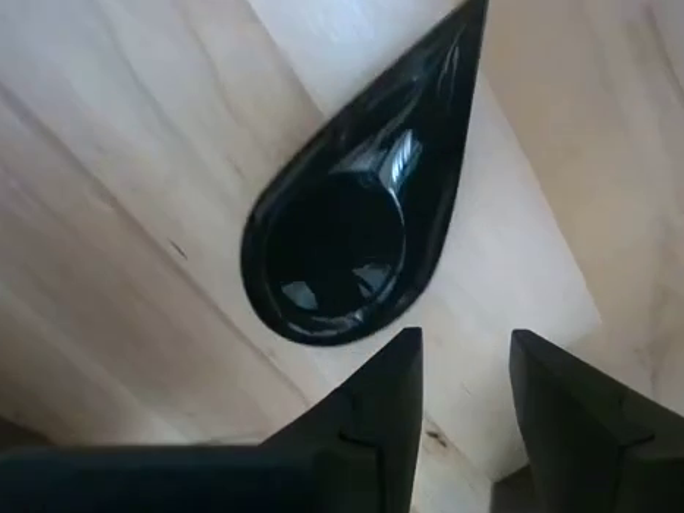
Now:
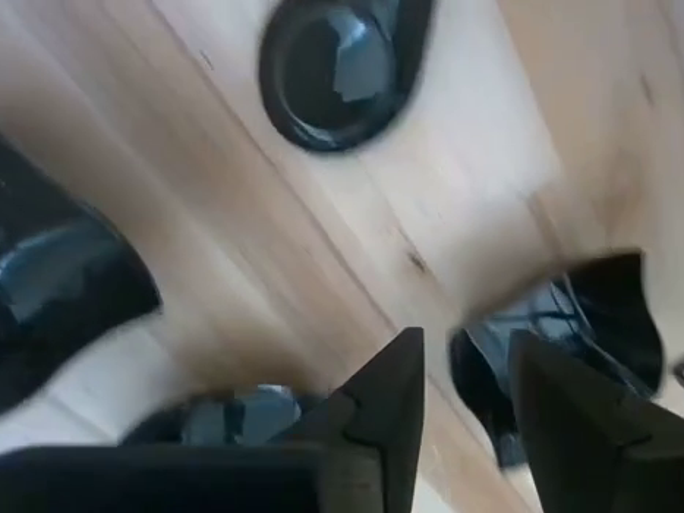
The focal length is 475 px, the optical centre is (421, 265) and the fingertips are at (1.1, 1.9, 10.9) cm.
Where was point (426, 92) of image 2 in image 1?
[448, 259]
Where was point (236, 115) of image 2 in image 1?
[217, 309]
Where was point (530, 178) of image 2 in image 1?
[566, 333]
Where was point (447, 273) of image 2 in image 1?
[474, 445]
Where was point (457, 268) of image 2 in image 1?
[487, 439]
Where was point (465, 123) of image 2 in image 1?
[493, 288]
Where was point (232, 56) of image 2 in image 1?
[209, 244]
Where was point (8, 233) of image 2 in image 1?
out of view
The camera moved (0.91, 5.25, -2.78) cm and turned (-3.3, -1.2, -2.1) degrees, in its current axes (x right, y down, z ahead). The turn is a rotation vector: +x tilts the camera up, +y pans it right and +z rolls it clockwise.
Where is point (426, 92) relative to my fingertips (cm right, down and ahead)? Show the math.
Match in image 1: (448, 259)
Lens distortion: small
Corrected for the turn = (448, 259) rotated by (3.3, 1.2, 2.1) degrees = (459, 233)
Parallax in y = 233 − 92 = 141 px
Pixels from centre = 233 − 265 = -32 px
Depth = (focal length × move down − pixels from centre × move ahead) / parallax = (475 × 5.25 − (-32) × (-2.78)) / 141 = (2493.75 − 88.96) / 141 = 2404.79 / 141 = 17.1 cm
Right of the camera = (x − centre x) × depth / focal length = (426 − 421) × 17.1 / 475 = 0.2 cm
Down from the camera = (y − centre y) × depth / focal length = (92 − 265) × 17.1 / 475 = -6.2 cm
Offset = (right, down, depth) − fingertips = (0.2, -6.2, 17.1) − (1.1, 1.9, 10.9) = (-0.9, -8.1, 6.2) cm
Between the fingers? no
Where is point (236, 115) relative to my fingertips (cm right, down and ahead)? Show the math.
Match in image 1: (217, 309)
Lens distortion: small
Corrected for the turn = (217, 309) rotated by (3.3, 1.2, 2.1) degrees = (228, 274)
Parallax in y = 274 − 115 = 159 px
Pixels from centre = 274 − 265 = 9 px
Depth = (focal length × move down − pixels from centre × move ahead) / parallax = (475 × 5.25 − 9 × (-2.78)) / 159 = (2493.75 − (-25.02)) / 159 = 2518.77 / 159 = 15.8 cm
Right of the camera = (x − centre x) × depth / focal length = (236 − 421) × 15.8 / 475 = -6.2 cm
Down from the camera = (y − centre y) × depth / focal length = (115 − 265) × 15.8 / 475 = -5.0 cm
Offset = (right, down, depth) − fingertips = (-6.2, -5.0, 15.8) − (1.1, 1.9, 10.9) = (-7.3, -6.9, 4.9) cm
Between the fingers? no
